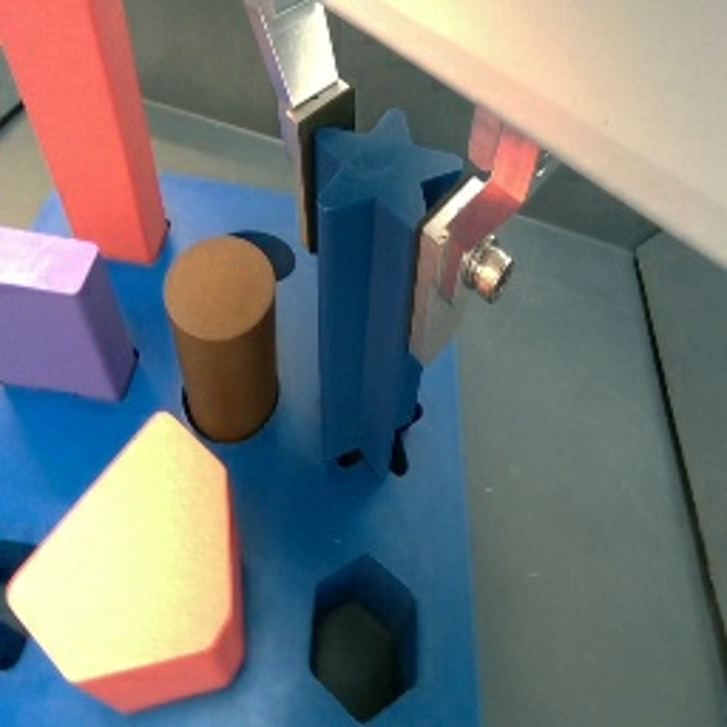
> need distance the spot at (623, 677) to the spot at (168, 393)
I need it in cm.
23.9 centimeters
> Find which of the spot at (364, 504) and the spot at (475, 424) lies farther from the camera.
the spot at (475, 424)
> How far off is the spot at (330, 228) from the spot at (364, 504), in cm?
9.9 centimeters
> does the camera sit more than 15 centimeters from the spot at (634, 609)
yes
